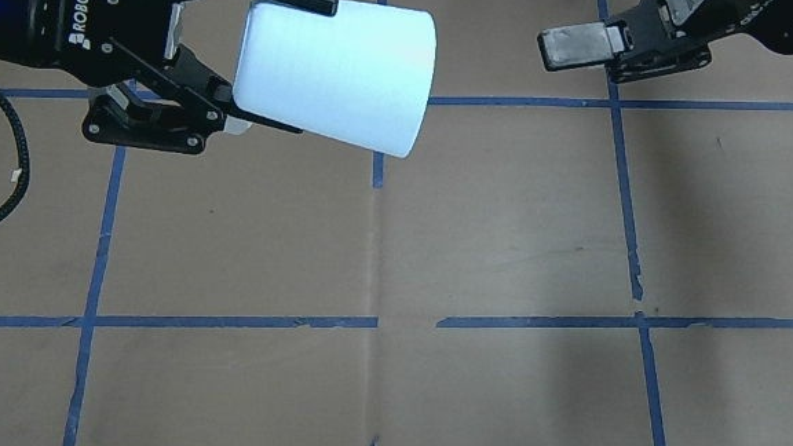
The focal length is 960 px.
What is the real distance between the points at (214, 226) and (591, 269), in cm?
35.3
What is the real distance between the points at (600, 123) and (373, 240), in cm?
26.2
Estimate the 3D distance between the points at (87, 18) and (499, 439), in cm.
51.0
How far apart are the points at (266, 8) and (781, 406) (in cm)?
60.6
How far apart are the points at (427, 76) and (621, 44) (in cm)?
12.7
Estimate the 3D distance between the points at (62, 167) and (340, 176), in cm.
26.3
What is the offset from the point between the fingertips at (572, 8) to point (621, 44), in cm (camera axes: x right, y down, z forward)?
3.3, 1.0, 5.3
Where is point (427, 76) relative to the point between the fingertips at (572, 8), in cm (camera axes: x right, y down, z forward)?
-6.9, 3.4, -1.8
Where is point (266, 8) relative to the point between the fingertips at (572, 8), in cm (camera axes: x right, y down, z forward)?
-14.1, 0.4, -2.4
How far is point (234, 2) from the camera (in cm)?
44.6
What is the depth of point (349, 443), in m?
0.797
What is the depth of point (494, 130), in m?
0.957
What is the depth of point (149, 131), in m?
0.476
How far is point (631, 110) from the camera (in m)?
0.983
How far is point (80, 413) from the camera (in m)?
0.798
